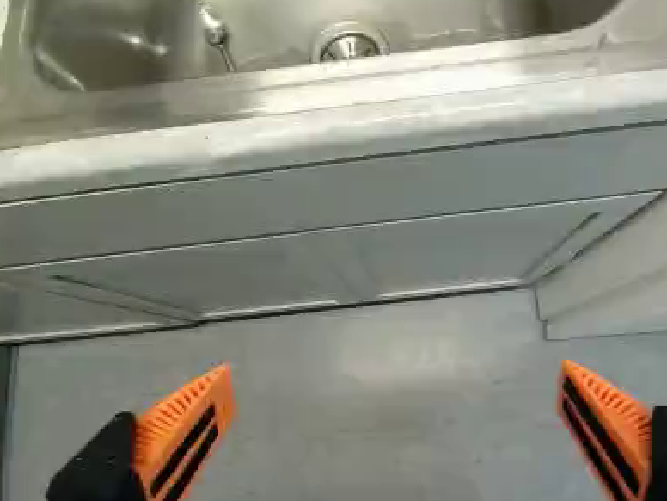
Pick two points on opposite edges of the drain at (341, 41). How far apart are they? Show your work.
Physical size ~ 9.7 cm
Edges: (315, 45), (381, 36)
Size in the image = sqrt((381 - 315)**2 + (45 - 36)**2) = 67 px
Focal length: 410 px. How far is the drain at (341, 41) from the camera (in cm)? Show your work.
Distance = focal length * physical size / size in the image = 410 * 9.7 / 67 = 59.4 cm
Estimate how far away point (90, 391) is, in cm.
118.6
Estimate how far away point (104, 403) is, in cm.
117.8
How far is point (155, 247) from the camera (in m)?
0.504
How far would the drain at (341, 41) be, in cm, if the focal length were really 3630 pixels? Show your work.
Distance = focal length * physical size / size in the image = 3630 * 9.7 / 67 = 525.5 cm
